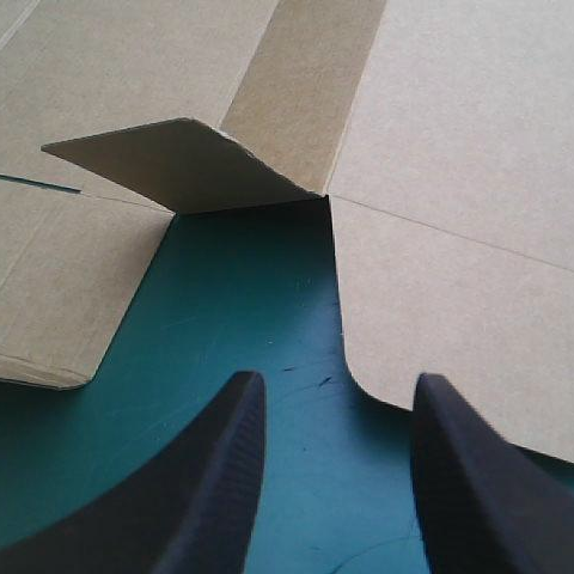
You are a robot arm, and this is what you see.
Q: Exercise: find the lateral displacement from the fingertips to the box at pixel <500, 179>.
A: right: 90 millimeters
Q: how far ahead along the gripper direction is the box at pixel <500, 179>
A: 212 millimeters
